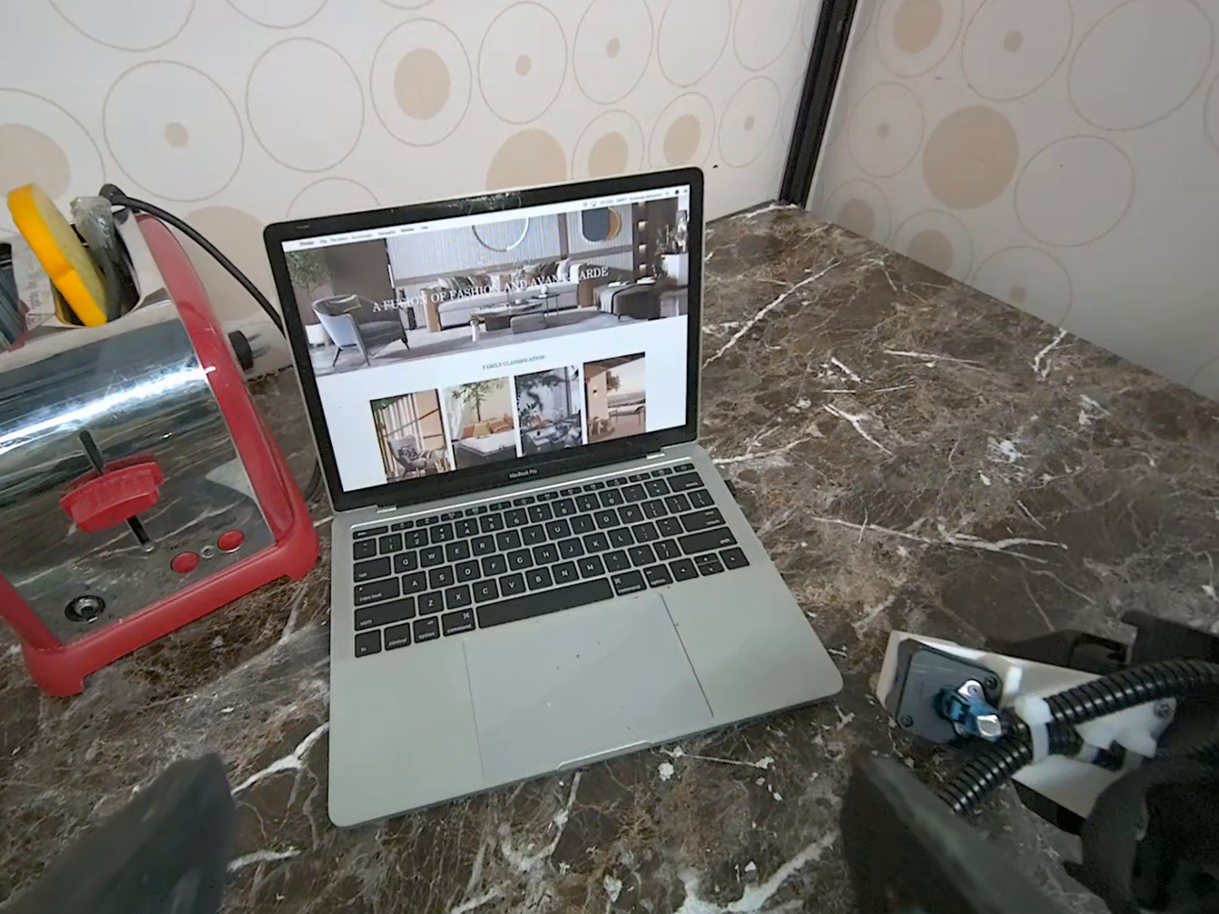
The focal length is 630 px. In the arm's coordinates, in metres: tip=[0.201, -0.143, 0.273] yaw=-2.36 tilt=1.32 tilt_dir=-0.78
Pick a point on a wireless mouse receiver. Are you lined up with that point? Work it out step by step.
Wireless mouse receiver: at (730, 488)
Spot straight below the gripper: below the image
Error right in the image ≈ 0.150 m
Error up in the image ≈ 0.309 m
Image right, in the arm's axes = (cos(yaw), sin(yaw)) = (cos(-2.36), sin(-2.36)) = (-0.710, -0.704)
Image up, in the arm's axes = (-sin(yaw), cos(yaw)) = (0.704, -0.710)
Move = error right × image right + error up × image up = 0.150 × (-0.710, -0.704) + 0.309 × (0.704, -0.710) = (0.111, -0.325) m
Goal = tip + move = (0.201, -0.143) + (0.111, -0.325) = (0.312, -0.468) m
Distance to move = √(0.111² + (-0.325)²) = 0.343 m
Lined up (within 0.02 m)? 0.343 ≥ 0.02, so no
